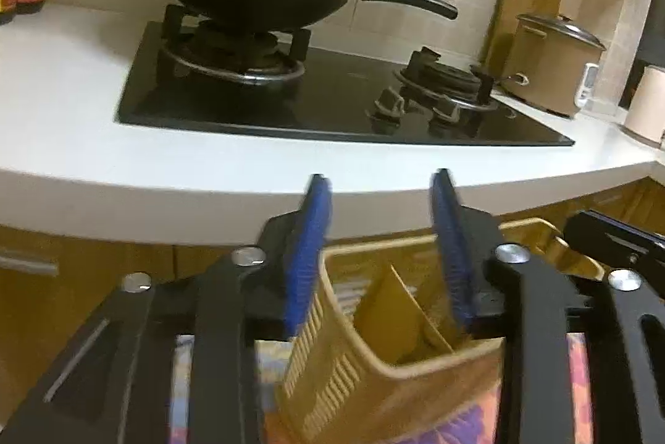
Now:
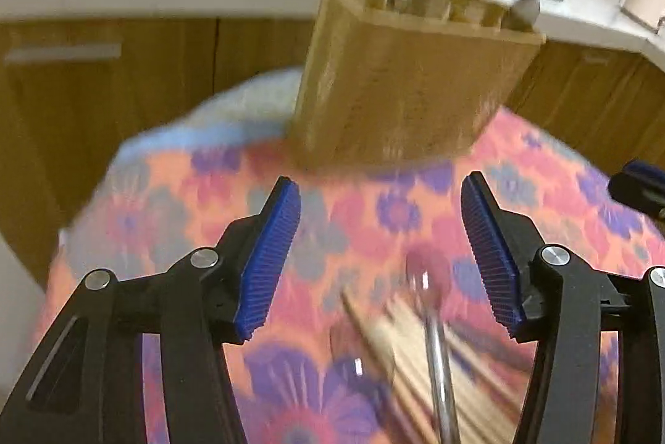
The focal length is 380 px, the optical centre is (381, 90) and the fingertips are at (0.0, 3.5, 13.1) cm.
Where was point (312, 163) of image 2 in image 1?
out of view
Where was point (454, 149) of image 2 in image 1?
[481, 393]
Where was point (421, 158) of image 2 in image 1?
[442, 417]
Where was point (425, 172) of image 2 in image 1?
[448, 431]
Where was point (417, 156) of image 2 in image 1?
[438, 415]
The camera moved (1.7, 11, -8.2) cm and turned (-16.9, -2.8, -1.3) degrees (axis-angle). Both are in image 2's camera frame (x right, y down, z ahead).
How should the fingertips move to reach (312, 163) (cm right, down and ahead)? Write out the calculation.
In image 1: out of view, so can't triangulate
Estimated depth ≈ 29.2 cm
Right of the camera = (x − centre x) × depth ÷ focal length = (312 − 381) × 29.2 ÷ 380 = -5.3 cm
Down from the camera = (y − centre y) × depth ÷ focal length = (163 − 90) × 29.2 ÷ 380 = 5.6 cm
From the fingertips = (right, down, depth) − fingertips = (-5.3, 5.6, 29.2) − (0.0, 3.5, 13.1) = (-5.3, 2.1, 16.1) cm
If I closed now, would that point be between the fingertips? no
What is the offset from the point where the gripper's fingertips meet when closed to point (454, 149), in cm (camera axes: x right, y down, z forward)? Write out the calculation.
In image 1: (481, 393)
Lens distortion: too large to triangulate
Estimated depth ≈ 36.3 cm
Right of the camera = (x − centre x) × depth ÷ focal length = (454 − 381) × 36.3 ÷ 380 = 7.0 cm
Down from the camera = (y − centre y) × depth ÷ focal length = (149 − 90) × 36.3 ÷ 380 = 5.6 cm
From the fingertips = (right, down, depth) − fingertips = (7.0, 5.6, 36.3) − (0.0, 3.5, 13.1) = (7.0, 2.1, 23.2) cm
If I closed now, would that point be between the fingertips? no
